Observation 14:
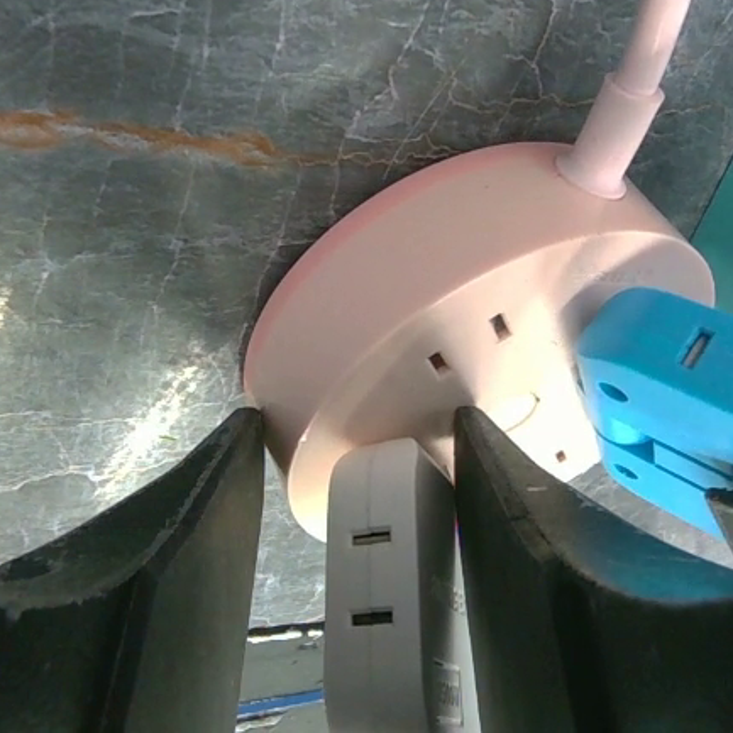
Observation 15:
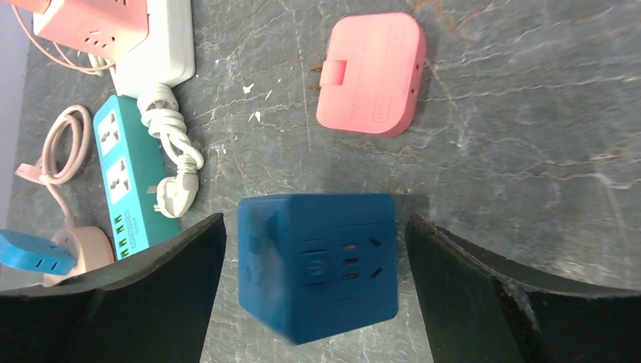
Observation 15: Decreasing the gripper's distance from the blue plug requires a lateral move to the left.
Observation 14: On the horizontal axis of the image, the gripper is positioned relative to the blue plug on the left.
